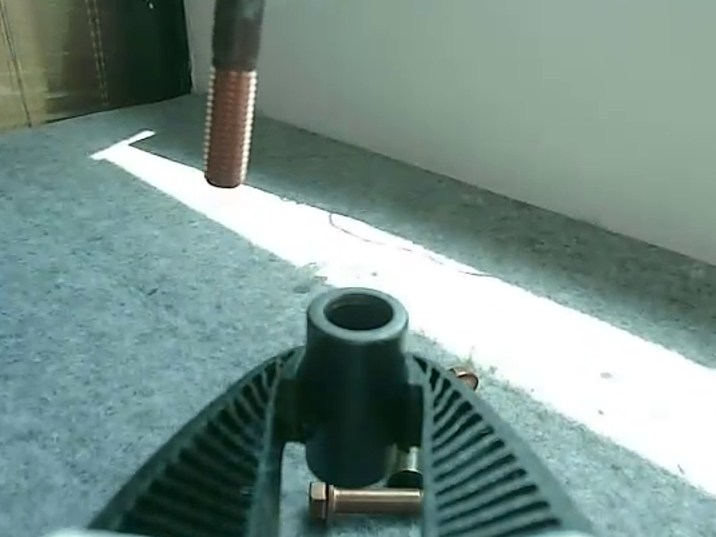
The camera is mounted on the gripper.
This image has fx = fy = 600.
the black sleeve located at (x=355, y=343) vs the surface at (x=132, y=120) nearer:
the black sleeve located at (x=355, y=343)
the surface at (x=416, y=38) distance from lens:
53.3 cm
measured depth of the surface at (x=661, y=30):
40.0 cm
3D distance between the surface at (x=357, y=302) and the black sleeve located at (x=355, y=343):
1.5 cm
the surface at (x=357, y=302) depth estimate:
12.0 cm
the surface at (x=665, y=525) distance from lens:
25.0 cm
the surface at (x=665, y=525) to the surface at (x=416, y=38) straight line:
42.9 cm
